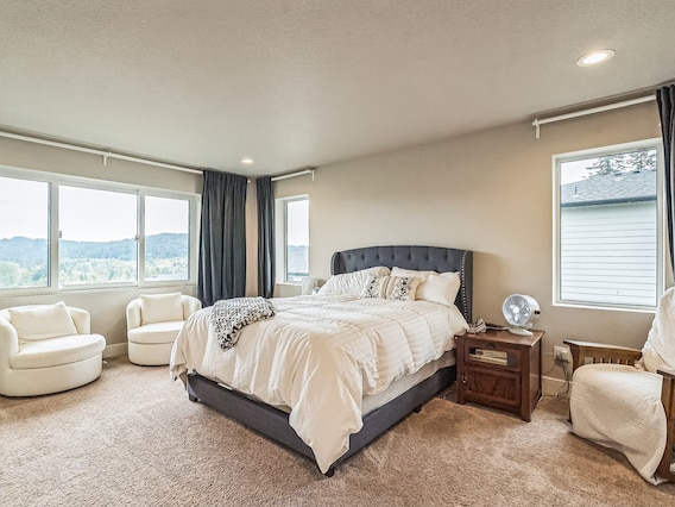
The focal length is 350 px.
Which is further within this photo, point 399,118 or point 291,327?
point 399,118

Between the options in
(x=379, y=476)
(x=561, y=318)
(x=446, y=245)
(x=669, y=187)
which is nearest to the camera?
(x=379, y=476)

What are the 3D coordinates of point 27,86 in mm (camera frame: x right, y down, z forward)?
(-2290, -1233, 2499)

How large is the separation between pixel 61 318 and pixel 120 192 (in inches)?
69.8

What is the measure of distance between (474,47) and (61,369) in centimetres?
416

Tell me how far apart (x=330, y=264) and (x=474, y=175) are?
2.13m

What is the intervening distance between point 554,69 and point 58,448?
4151mm

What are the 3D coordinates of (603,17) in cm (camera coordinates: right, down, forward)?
(140, -125, 193)

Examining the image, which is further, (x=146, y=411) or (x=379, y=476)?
(x=146, y=411)

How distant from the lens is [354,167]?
4.69m

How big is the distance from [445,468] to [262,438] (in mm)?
1178

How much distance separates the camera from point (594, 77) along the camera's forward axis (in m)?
2.60

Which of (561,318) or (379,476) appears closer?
(379,476)

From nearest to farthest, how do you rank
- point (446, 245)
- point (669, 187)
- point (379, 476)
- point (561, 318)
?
point (379, 476), point (669, 187), point (561, 318), point (446, 245)

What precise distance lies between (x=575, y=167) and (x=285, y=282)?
400cm

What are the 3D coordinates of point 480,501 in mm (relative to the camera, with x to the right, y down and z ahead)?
(722, 1255, 1814)

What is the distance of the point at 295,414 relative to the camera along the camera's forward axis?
199cm

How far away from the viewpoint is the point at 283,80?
98.7 inches

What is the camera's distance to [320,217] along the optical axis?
5.06 m

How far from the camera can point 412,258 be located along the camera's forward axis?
4.03 m

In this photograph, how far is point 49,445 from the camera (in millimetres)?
2238

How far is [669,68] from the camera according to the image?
2.50m

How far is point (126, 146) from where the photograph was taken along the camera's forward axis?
399 centimetres
